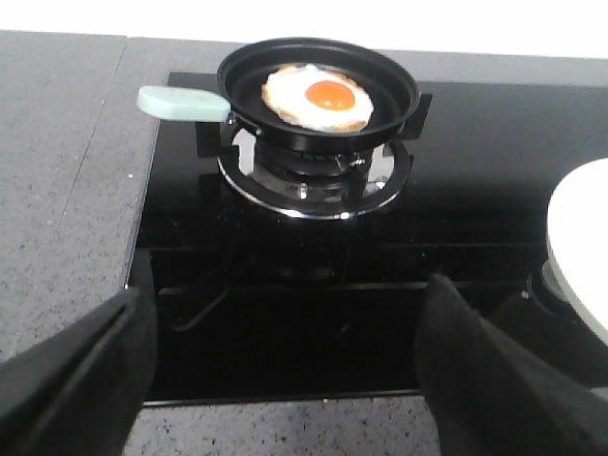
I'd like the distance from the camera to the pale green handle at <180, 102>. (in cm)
31.9 centimetres
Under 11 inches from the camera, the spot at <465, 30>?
no
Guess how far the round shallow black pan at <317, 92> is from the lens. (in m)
0.421 metres
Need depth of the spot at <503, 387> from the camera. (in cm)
8.4 centimetres
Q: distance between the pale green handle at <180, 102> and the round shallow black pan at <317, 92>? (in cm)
14.0 centimetres
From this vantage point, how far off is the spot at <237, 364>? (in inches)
12.3 inches
